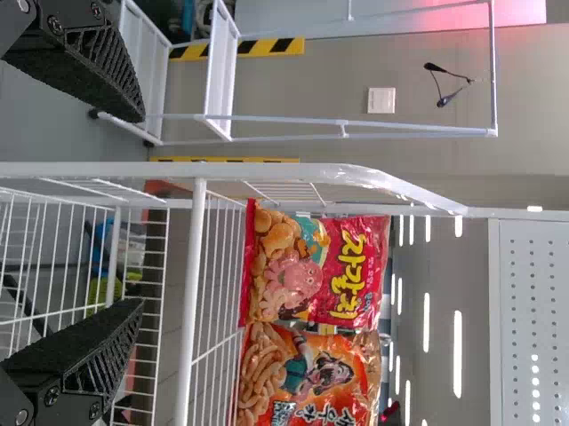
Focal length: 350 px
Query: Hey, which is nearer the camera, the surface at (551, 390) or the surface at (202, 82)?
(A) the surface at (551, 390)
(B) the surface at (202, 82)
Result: (A) the surface at (551, 390)
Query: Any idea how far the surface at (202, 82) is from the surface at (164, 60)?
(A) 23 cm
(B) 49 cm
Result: (A) 23 cm
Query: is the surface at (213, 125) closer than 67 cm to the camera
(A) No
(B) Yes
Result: (A) No
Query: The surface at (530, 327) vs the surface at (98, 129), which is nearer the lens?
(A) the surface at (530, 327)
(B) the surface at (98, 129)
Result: (A) the surface at (530, 327)
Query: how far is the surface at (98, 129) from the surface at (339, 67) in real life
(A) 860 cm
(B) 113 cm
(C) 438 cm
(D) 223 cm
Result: (B) 113 cm
